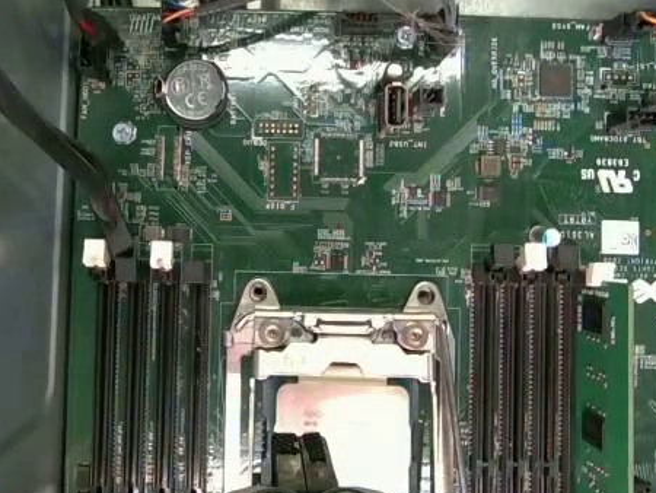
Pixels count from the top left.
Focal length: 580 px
From the viewpoint of this photo, the spot at (241, 250) is 19 centimetres away.
Seen from the camera, the spot at (110, 10) lies at a depth of 19 centimetres.
The distance from the camera to the spot at (149, 442) is 19 centimetres.
